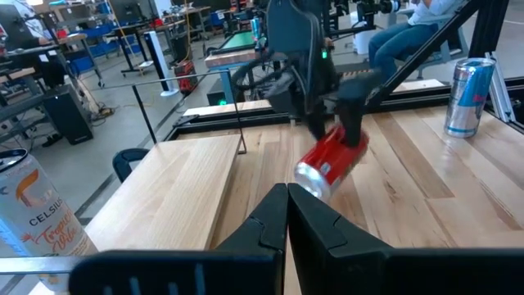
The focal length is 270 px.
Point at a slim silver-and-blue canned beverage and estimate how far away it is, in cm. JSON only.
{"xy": [473, 69], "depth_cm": 43.3}
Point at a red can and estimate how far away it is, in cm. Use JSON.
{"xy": [322, 168], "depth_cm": 35.5}
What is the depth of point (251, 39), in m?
1.875
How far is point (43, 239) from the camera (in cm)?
25.0
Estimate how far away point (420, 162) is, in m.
0.456
